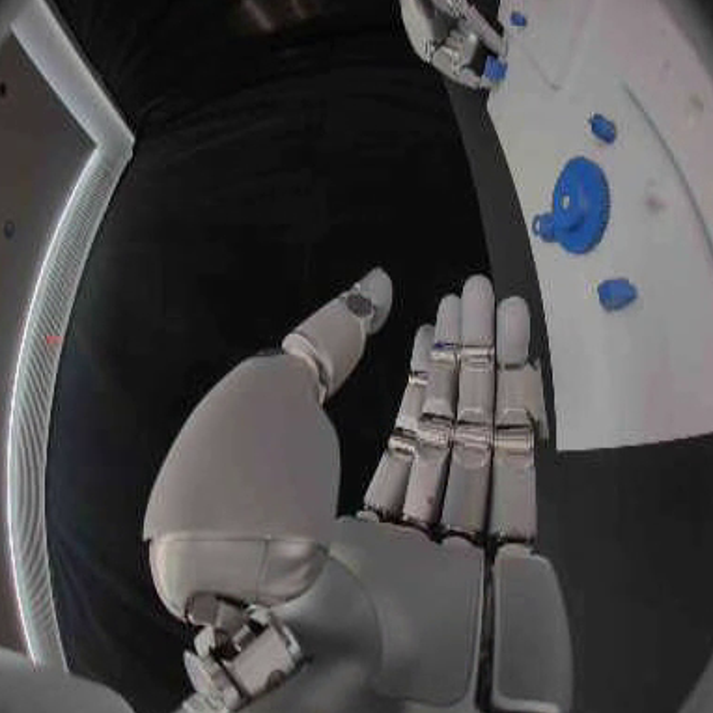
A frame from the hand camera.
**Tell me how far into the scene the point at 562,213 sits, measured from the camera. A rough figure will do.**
15 cm

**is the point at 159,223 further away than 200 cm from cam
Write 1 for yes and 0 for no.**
0

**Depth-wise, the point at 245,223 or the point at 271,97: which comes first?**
The point at 245,223

